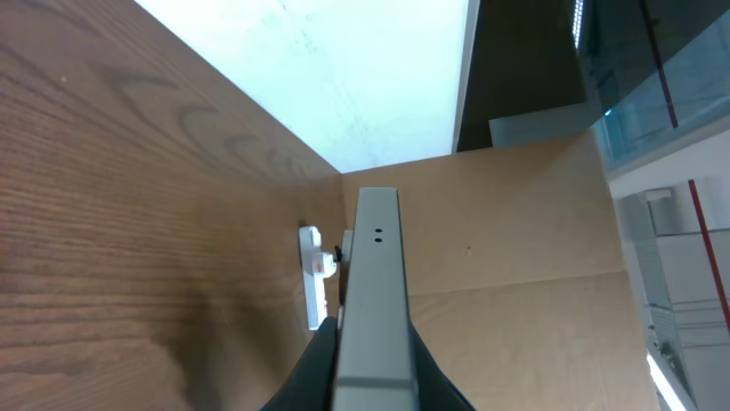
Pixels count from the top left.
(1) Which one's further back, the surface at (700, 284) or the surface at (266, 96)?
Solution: the surface at (700, 284)
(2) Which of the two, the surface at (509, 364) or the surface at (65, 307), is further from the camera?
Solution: the surface at (509, 364)
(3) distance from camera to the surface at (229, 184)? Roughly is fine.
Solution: 21 inches
